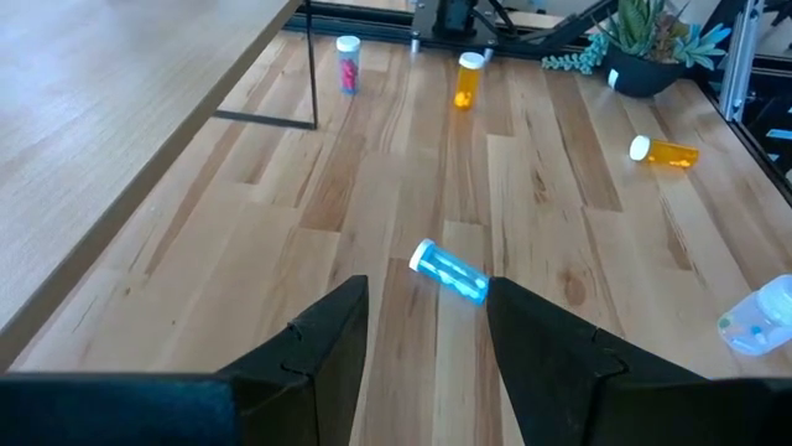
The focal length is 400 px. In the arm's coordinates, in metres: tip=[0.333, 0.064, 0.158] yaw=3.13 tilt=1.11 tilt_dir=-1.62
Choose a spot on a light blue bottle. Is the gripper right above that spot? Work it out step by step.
Light blue bottle: pixel (448, 273)
Spot straight below the gripper: below the image
Offset right in the image ≈ 0.038 m
Offset up in the image ≈ 0.126 m
Image right, in the arm's axes = (cos(yaw), sin(yaw)) = (cos(3.13), sin(3.13)) = (-1.000, 0.012)
Image up, in the arm's axes = (-sin(yaw), cos(yaw)) = (-0.012, -1.000)
Move = offset right × image right + offset up × image up = 0.038 × (-1.000, 0.012) + 0.126 × (-0.012, -1.000) = (-0.040, -0.126) m
New position = tip + move = (0.333, 0.064) + (-0.040, -0.126) = (0.293, -0.062) m
Distance to move = √((-0.040)² + (-0.126)²) = 0.132 m
Lined up (within 0.02 m)? 0.132 ≥ 0.02, so no
